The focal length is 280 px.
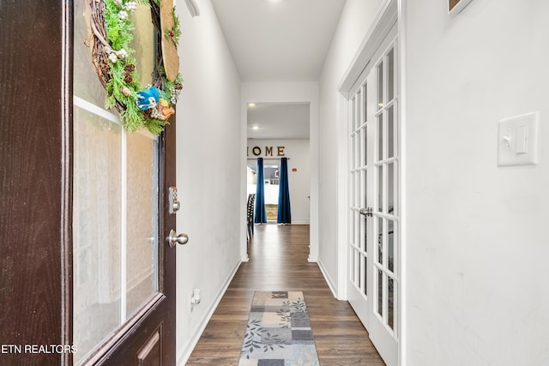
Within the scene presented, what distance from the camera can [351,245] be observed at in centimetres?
262

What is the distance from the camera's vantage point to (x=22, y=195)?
462mm

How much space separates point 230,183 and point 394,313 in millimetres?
2268

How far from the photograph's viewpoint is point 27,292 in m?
0.47

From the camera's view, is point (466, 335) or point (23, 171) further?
point (466, 335)

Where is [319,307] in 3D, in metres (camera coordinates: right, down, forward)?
(0.41, 1.14, 2.56)

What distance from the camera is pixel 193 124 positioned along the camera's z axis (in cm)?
192

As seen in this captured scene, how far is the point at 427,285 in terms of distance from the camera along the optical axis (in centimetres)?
110

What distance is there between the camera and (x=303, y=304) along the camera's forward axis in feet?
8.57

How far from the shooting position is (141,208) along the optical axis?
97 centimetres

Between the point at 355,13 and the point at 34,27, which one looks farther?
the point at 355,13

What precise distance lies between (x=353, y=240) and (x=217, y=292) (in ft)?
4.48

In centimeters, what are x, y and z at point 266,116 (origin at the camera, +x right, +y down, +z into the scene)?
(-17, -143, 596)

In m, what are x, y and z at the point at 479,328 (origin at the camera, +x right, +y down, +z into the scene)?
(0.60, 0.43, 0.82)

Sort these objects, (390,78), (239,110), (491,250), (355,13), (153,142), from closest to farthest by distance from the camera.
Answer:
(491,250)
(153,142)
(390,78)
(355,13)
(239,110)

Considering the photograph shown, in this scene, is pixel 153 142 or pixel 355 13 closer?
pixel 153 142

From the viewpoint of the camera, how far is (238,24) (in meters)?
2.79

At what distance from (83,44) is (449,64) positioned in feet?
3.56

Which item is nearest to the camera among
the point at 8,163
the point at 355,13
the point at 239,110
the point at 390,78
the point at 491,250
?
the point at 8,163

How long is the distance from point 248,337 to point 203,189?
1.14 meters

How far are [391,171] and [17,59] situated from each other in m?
1.71

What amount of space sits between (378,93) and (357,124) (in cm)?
58

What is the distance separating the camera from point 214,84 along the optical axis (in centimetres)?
257
